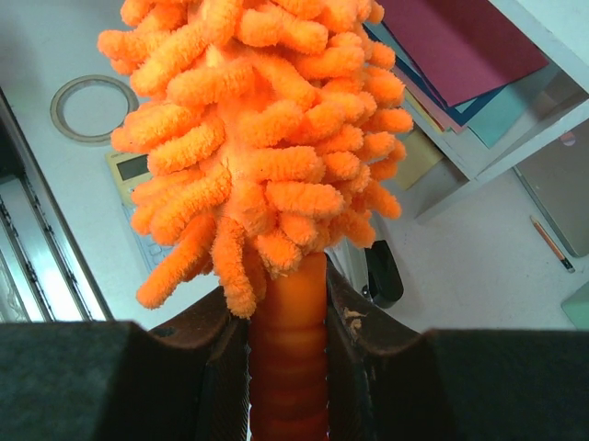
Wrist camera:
**Can you tell if the spot at (179, 250) is closer to the camera than the spot at (471, 89)? Yes or no?**
Yes

**What's the distance from my viewpoint to the spot at (29, 227)?**
377 mm

**whether the spot at (175, 137) is farther from the viewer than the spot at (125, 267)
Yes or no?**
No

**Depth to the spot at (340, 88), please.**
92 mm

**Estimate the true distance between the spot at (125, 267) and the spot at (471, 89).**
394 mm

